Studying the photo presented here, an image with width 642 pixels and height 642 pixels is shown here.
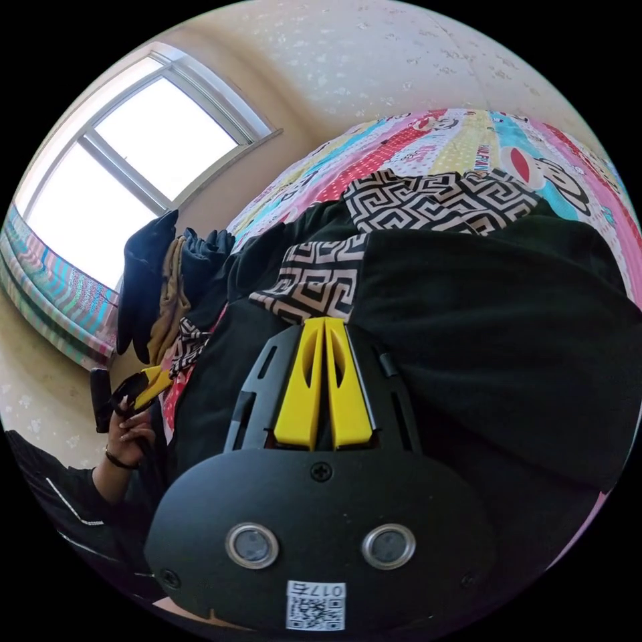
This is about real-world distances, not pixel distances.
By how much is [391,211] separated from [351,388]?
0.176m

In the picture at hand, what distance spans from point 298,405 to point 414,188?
260 millimetres

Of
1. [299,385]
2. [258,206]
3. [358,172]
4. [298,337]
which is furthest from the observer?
[258,206]

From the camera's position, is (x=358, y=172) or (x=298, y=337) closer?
(x=298, y=337)

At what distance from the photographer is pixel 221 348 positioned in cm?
21.2

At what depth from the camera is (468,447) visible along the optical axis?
6.6cm

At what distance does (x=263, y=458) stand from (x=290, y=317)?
13.1 cm

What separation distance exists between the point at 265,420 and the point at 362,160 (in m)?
0.531

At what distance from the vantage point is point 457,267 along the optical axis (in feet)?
0.321

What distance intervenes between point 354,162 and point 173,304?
0.538 metres

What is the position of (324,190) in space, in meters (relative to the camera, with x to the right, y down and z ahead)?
(0.008, -0.288, 0.334)

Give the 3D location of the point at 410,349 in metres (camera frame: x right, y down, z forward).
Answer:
(0.050, 0.012, 0.097)

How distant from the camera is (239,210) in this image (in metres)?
0.994

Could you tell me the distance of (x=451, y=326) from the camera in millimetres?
86

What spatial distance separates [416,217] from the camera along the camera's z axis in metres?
0.141

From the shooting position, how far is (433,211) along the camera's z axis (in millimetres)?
134

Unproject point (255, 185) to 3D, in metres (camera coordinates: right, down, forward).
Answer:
(-0.425, -0.932, 0.986)

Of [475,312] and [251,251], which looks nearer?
[475,312]

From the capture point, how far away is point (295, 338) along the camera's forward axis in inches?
3.96

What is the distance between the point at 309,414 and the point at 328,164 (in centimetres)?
67.9

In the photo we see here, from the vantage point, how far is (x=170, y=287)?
1.053 feet

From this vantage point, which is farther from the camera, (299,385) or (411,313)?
(411,313)

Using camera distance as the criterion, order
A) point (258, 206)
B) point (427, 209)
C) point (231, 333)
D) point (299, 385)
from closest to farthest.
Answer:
point (299, 385) < point (427, 209) < point (231, 333) < point (258, 206)
